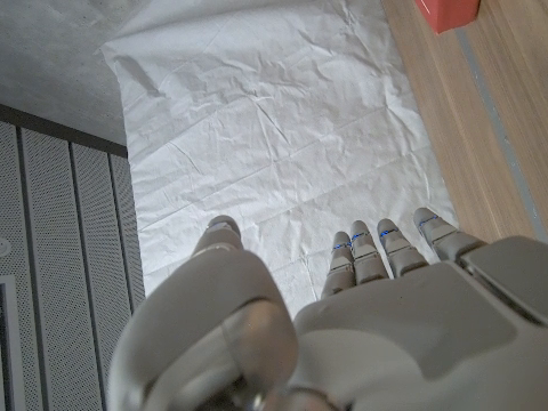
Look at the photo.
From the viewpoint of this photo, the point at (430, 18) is 26cm away.
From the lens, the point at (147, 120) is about 88cm away.
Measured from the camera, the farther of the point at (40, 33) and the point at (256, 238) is the point at (40, 33).
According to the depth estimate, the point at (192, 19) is 82cm from the camera.
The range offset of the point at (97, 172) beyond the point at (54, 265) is 33cm.
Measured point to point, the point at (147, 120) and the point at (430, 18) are 84cm apart.
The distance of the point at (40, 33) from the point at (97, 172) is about 71cm.
